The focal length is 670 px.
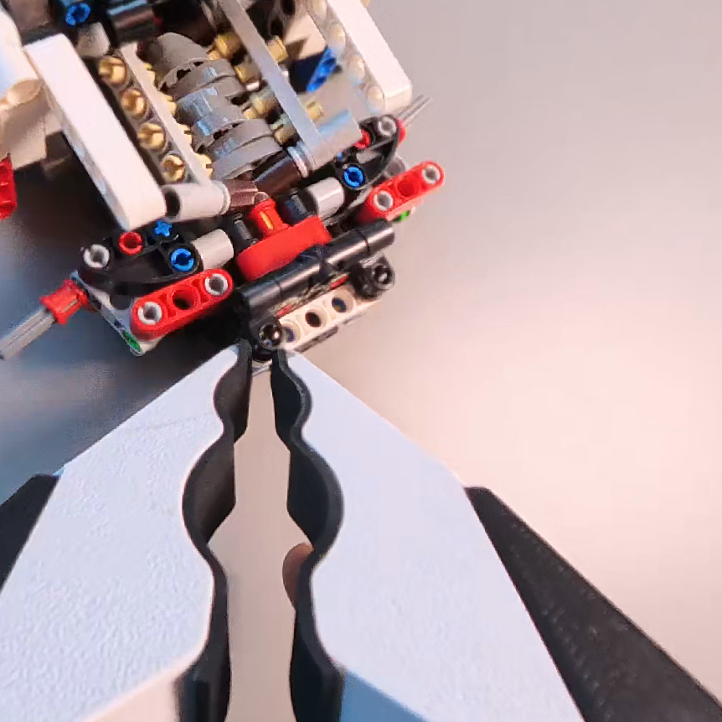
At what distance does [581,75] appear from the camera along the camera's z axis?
24.7 centimetres

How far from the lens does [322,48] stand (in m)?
0.165

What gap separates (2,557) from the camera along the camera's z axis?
0.246 feet

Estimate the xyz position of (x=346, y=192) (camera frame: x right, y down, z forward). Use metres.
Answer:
(-0.006, -0.038, 0.160)

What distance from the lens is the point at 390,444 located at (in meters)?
0.104

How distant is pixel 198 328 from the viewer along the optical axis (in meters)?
0.167

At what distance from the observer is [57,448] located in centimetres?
15.1

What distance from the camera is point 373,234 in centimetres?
15.8

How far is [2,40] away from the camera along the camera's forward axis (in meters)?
0.120

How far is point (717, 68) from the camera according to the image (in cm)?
27.2
